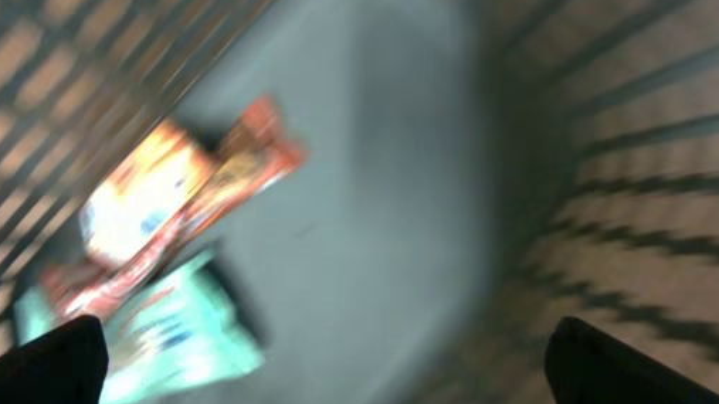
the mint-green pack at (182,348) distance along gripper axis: 15 centimetres
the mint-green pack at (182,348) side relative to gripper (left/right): Left
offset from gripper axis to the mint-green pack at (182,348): Left by 9 centimetres, down by 15 centimetres
